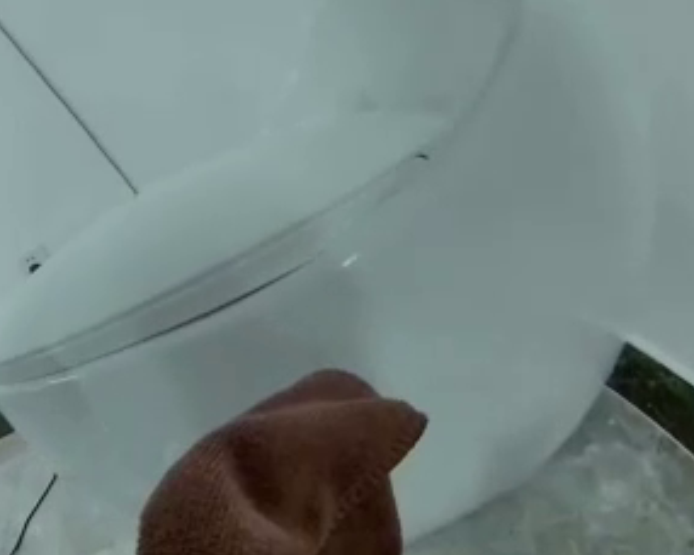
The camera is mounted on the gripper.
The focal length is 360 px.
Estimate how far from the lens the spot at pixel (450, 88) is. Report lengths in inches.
12.0 in from the camera.
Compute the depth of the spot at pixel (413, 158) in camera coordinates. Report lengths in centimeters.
21.2 cm or so.
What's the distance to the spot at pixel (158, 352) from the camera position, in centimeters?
16.6 cm from the camera.
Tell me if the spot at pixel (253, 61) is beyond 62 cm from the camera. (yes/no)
Yes
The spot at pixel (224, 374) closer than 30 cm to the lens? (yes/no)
Yes
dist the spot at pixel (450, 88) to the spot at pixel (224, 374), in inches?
About 10.9 in.
